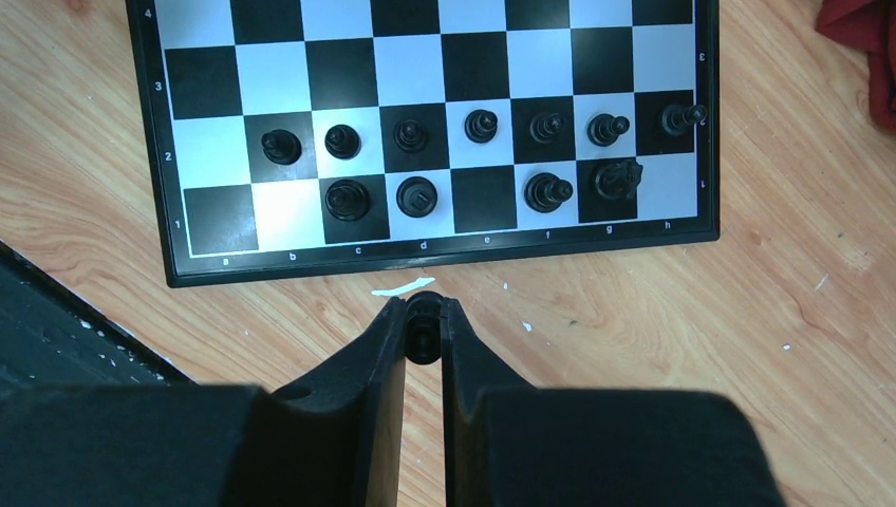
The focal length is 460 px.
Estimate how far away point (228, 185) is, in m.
0.21
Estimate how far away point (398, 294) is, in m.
0.24
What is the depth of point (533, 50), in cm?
21.6
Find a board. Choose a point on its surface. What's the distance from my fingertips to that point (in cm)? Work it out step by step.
Where the fingertips would meet: at (425, 310), depth ≈ 14.9 cm
Board: at (256, 68), depth ≈ 20.7 cm
Ahead = object depth - fingertip depth = 20.7 - 14.9 = 5.8 cm
Right of the fingertips ≈ -8.0 cm
Down from the fingertips ≈ -10.3 cm
Total distance = sqrt(ahead^2 + right^2 + down^2) = sqrt(5.8^2 + (-8.0)^2 + (-10.3)^2) = 14.3 cm
